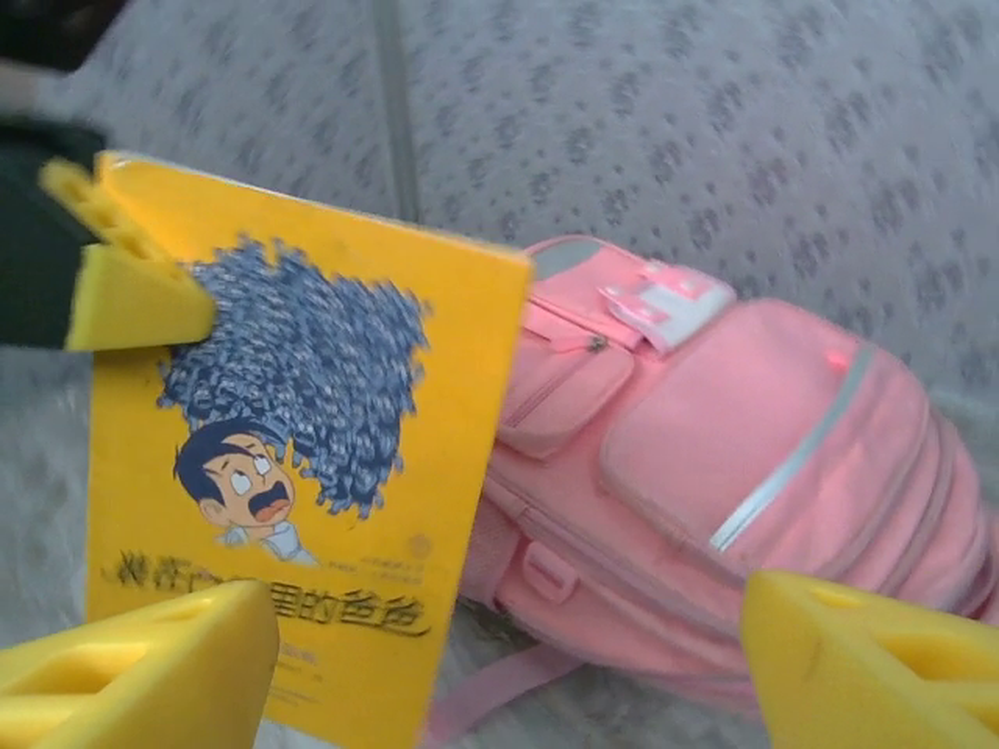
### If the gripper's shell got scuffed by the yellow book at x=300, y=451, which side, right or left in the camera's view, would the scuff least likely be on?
right

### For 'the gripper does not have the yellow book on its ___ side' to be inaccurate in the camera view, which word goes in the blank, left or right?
left

